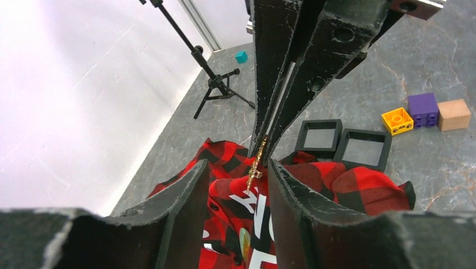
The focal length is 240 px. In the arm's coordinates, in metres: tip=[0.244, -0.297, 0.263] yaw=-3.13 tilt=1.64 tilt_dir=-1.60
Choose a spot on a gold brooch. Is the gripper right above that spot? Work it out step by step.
Gold brooch: pixel (255, 174)
Going straight down, the gripper lands at: (335, 268)
Error right in the picture ≈ -0.001 m
Error up in the picture ≈ 0.009 m
Picture right, in the arm's axes = (cos(yaw), sin(yaw)) = (cos(-3.13), sin(-3.13)) = (-1.000, -0.012)
Picture up, in the arm's axes = (-sin(yaw), cos(yaw)) = (0.012, -1.000)
Move = error right × picture right + error up × picture up = -0.001 × (-1.000, -0.012) + 0.009 × (0.012, -1.000) = (0.001, -0.009) m
Goal = tip + move = (0.244, -0.297) + (0.001, -0.009) = (0.245, -0.306) m
Distance to move = √(0.001² + (-0.009)²) = 0.009 m
Lined up (within 0.02 m)? 0.009 < 0.02, so yes
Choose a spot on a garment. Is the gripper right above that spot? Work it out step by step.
Garment: pixel (359, 188)
Going straight down, the gripper lands at: (335, 268)
Error right in the picture ≈ 0.061 m
Error up in the picture ≈ 0.031 m
Picture right, in the arm's axes = (cos(yaw), sin(yaw)) = (cos(-3.13), sin(-3.13)) = (-1.000, -0.012)
Picture up, in the arm's axes = (-sin(yaw), cos(yaw)) = (0.012, -1.000)
Move = error right × picture right + error up × picture up = 0.061 × (-1.000, -0.012) + 0.031 × (0.012, -1.000) = (-0.061, -0.032) m
Goal = tip + move = (0.244, -0.297) + (-0.061, -0.032) = (0.183, -0.329) m
Distance to move = √((-0.061)² + (-0.032)²) = 0.069 m
Lined up (within 0.02 m)? 0.069 ≥ 0.02, so no
